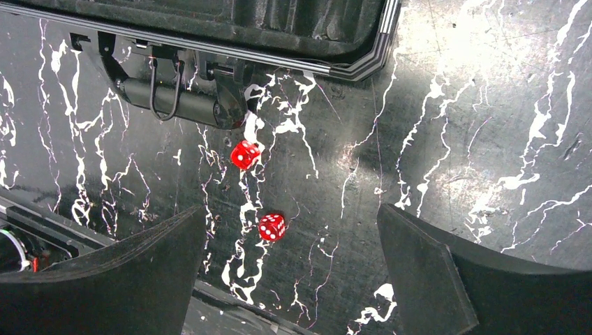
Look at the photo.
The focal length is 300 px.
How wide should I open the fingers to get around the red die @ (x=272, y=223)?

about 22 mm

